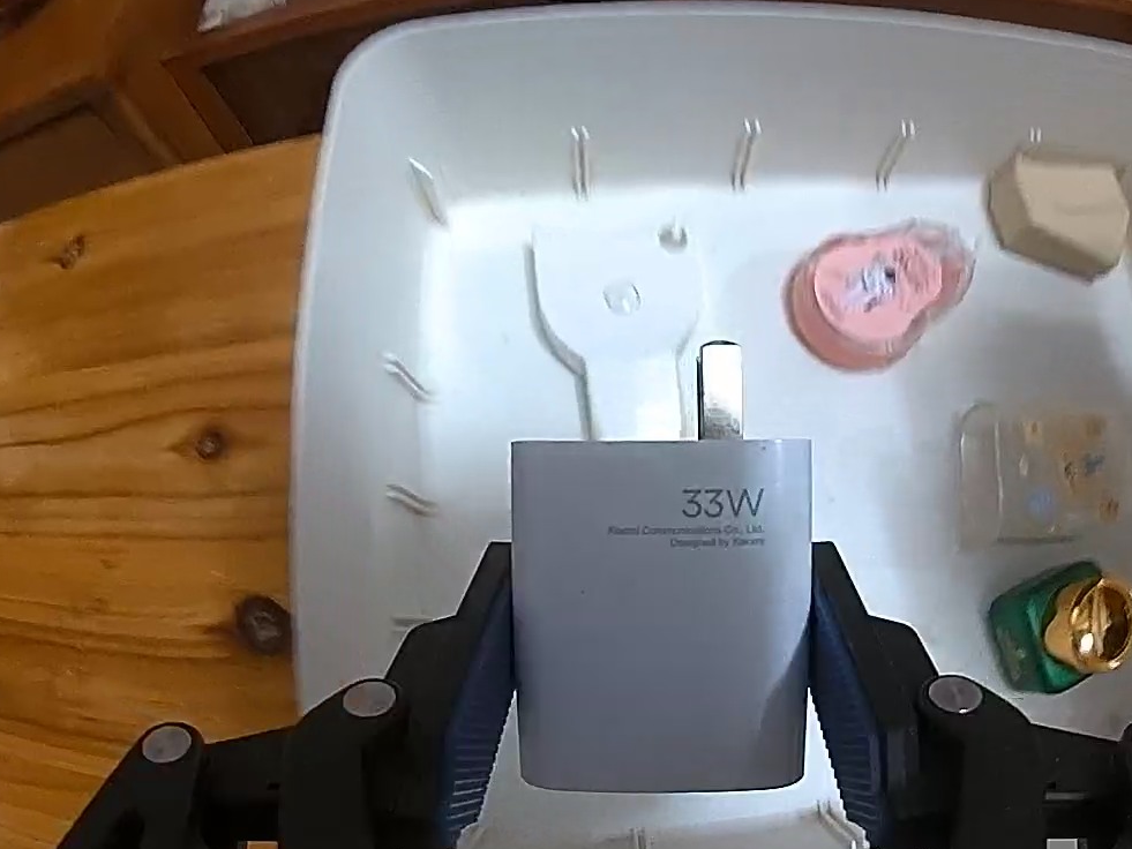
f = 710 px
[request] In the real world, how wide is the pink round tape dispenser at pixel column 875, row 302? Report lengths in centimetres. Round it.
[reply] roughly 5 centimetres
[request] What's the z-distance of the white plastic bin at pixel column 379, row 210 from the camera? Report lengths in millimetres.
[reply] roughly 190 millimetres
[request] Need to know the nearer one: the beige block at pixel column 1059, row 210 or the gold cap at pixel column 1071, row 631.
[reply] the gold cap
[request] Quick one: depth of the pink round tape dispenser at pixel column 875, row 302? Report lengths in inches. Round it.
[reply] roughly 9 inches
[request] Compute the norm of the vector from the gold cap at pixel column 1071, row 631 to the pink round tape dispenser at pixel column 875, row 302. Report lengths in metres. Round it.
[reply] roughly 0.12 metres
